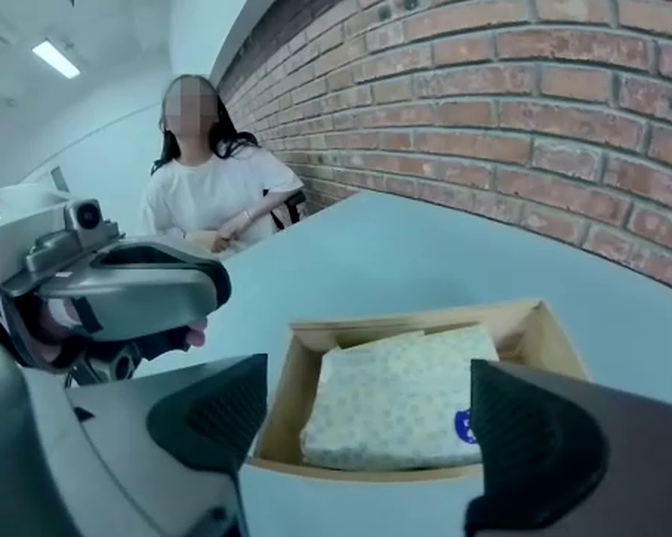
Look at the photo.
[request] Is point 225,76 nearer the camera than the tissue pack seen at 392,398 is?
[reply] nope
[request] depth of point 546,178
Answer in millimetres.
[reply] About 260 millimetres.
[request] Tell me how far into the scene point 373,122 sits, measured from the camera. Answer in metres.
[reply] It's 0.507 metres away.
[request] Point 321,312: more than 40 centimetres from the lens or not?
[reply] nope
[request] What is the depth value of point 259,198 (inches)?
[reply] Close to 31.3 inches.
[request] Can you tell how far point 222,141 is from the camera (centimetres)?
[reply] Around 68.4 centimetres.
